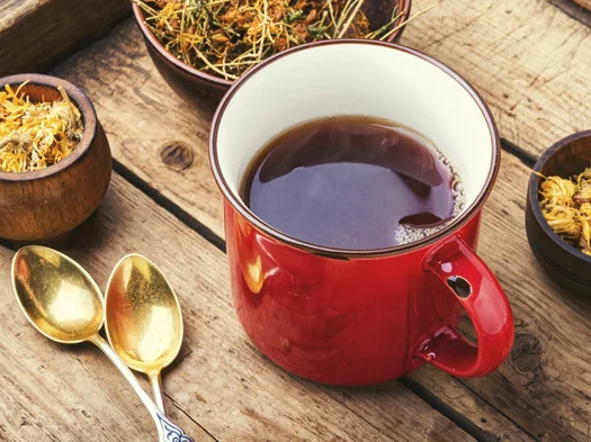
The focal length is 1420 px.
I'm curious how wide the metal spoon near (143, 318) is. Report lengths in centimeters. 2.6 centimeters
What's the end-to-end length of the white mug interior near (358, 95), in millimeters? 88 millimeters
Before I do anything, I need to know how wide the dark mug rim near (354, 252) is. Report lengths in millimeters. 85 millimeters
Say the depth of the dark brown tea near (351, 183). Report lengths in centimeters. 46.4 centimeters
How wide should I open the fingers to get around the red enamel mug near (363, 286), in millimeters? 86 millimeters
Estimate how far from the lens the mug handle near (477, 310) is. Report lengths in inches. 16.3 inches
